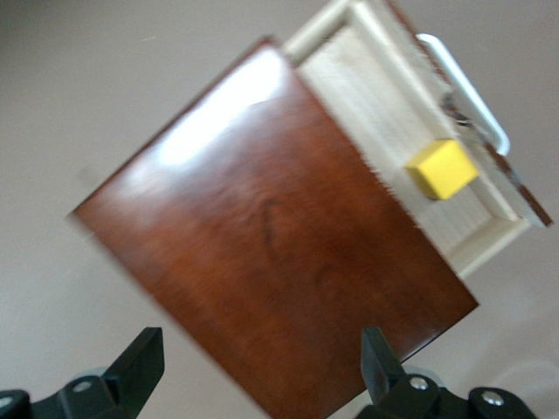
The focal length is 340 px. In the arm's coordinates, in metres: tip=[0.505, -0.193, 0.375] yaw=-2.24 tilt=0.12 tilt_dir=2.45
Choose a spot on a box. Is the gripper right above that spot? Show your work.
Box: at (279, 253)
Where the gripper would land: (272, 239)
Gap right in the image ≈ 0.008 m
Gap up in the image ≈ -0.014 m
Image right, in the arm's axes = (cos(yaw), sin(yaw)) = (cos(-2.24), sin(-2.24)) = (-0.620, -0.784)
Image up, in the arm's axes = (-sin(yaw), cos(yaw)) = (0.784, -0.620)
Move = gap right × image right + gap up × image up = 0.008 × (-0.620, -0.784) + (-0.014) × (0.784, -0.620) = (-0.016, 0.002) m
Goal = tip + move = (0.505, -0.193) + (-0.016, 0.002) = (0.489, -0.191) m
Distance to move = √((-0.016)² + 0.002²) = 0.016 m
Lined up (within 0.02 m)? 0.016 < 0.02, so yes
